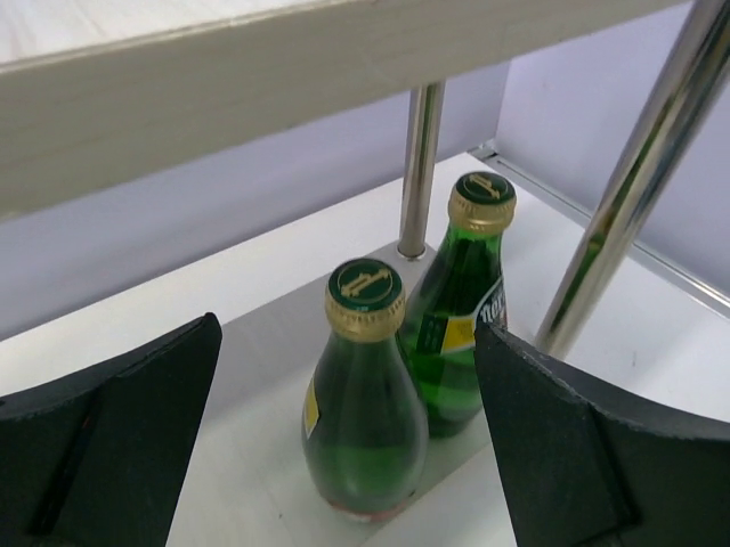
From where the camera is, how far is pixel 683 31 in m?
0.17

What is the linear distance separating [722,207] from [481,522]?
1.418ft

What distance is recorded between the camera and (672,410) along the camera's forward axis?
0.08 m

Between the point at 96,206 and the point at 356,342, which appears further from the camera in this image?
the point at 96,206

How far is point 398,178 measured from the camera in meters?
0.64

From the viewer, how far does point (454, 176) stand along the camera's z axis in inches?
24.62

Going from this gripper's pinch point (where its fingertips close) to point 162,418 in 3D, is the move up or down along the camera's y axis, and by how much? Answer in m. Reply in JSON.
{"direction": "down", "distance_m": 0.018}

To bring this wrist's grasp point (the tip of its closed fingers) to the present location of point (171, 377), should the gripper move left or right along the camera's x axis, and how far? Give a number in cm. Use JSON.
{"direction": "left", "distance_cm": 4.3}

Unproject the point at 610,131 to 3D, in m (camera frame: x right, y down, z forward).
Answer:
(0.310, -0.181, 0.553)

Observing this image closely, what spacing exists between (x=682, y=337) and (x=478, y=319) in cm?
34.4

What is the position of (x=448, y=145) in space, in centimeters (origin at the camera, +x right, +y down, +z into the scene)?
(12.7, -19.4, 65.9)

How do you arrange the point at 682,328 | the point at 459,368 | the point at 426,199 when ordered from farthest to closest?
1. the point at 682,328
2. the point at 426,199
3. the point at 459,368

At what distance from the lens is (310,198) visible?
0.57m

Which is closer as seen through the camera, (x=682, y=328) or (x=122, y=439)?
(x=122, y=439)

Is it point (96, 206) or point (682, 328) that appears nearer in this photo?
point (96, 206)

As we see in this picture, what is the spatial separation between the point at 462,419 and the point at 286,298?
0.598ft

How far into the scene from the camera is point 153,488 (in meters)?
0.10

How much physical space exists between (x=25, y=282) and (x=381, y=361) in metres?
0.42

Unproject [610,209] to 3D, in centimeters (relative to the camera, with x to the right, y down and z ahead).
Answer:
(12.6, -3.4, 22.5)

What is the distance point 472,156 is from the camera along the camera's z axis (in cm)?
65.9

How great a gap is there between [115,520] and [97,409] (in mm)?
25

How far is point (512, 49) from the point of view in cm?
7.7

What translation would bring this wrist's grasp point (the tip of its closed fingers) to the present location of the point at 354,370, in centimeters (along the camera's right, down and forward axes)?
(0.2, 1.8, 2.1)

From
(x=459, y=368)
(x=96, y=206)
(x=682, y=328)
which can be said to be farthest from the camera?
(x=682, y=328)

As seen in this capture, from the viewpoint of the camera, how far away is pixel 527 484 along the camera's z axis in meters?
0.10

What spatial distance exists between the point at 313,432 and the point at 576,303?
174 mm

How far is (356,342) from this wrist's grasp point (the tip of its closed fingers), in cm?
1.1
